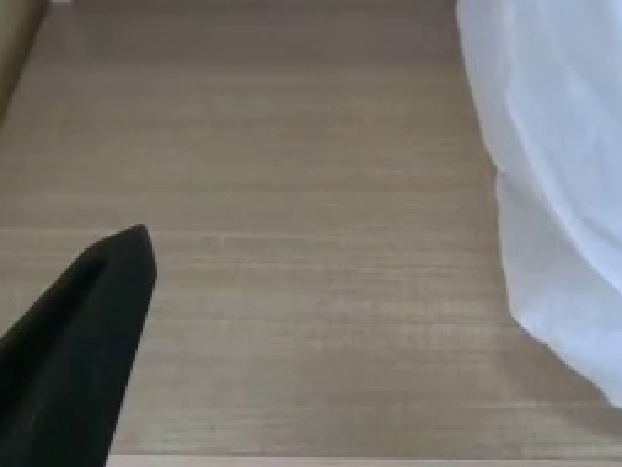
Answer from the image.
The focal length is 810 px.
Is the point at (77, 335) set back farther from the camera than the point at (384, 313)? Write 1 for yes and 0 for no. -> 0
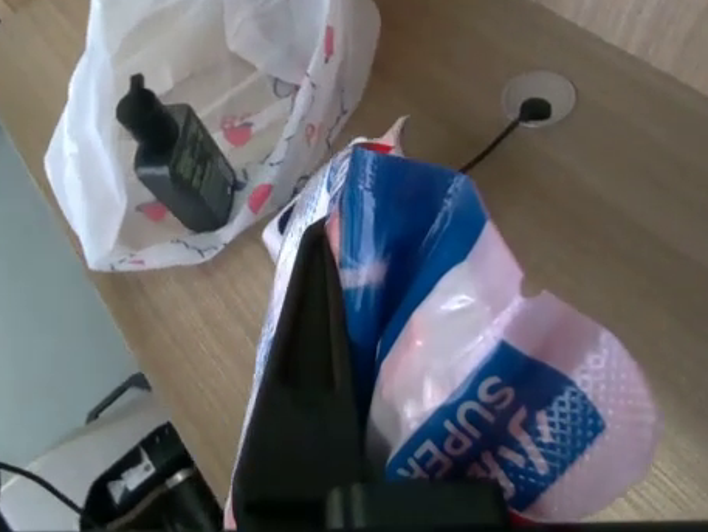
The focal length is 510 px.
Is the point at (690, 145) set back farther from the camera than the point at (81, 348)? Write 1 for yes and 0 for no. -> 0
